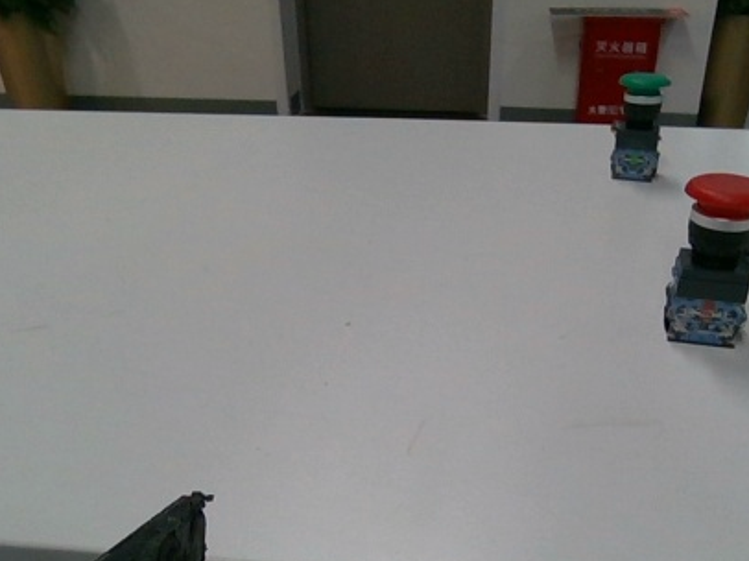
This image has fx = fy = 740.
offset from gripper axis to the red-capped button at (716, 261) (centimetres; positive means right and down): [11.7, 5.9]
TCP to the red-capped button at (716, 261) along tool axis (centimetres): 23.4
